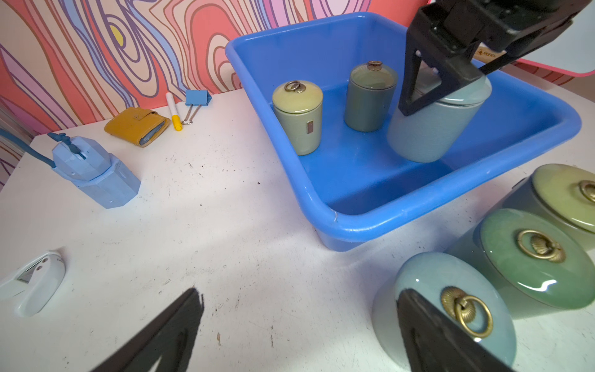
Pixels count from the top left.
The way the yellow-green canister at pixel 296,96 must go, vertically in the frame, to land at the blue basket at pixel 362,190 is down.
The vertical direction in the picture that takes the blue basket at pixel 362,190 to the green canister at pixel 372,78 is up.
